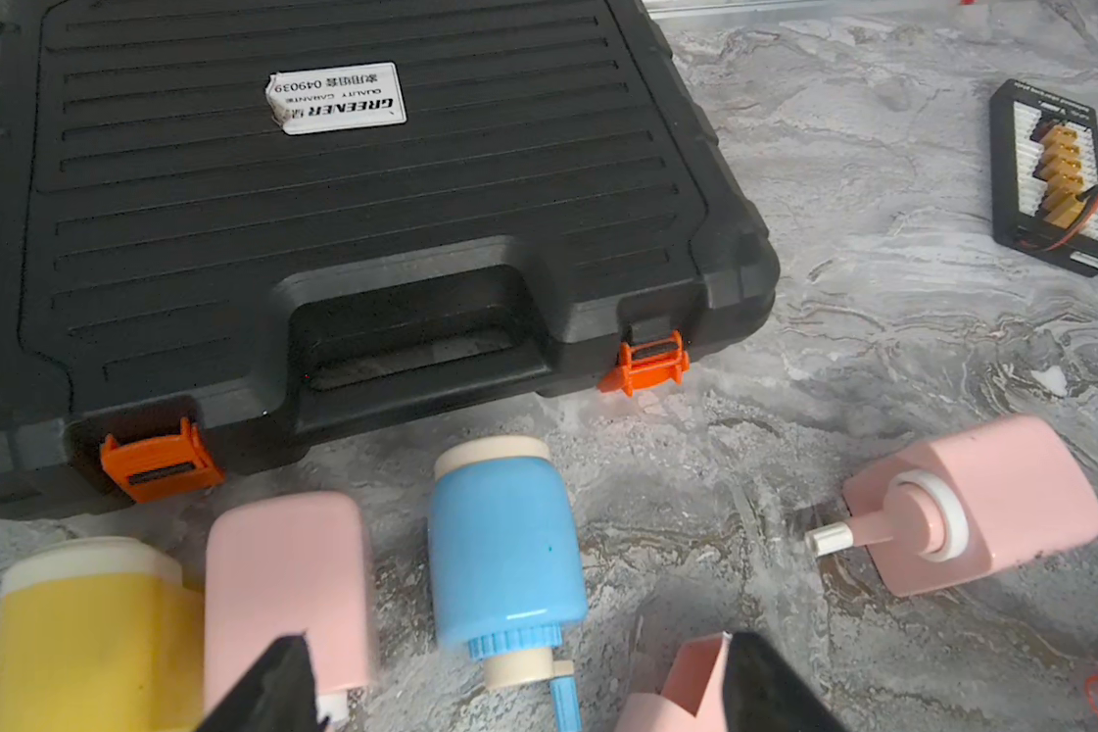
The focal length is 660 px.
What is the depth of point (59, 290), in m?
0.267
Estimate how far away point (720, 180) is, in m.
0.336
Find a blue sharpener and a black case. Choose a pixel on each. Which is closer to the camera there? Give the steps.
Blue sharpener: at (506, 559), depth ≈ 23.4 cm
Black case: at (328, 204), depth ≈ 30.3 cm
Depths: 23.4 < 30.3
Closer: blue sharpener
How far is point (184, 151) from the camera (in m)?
0.309
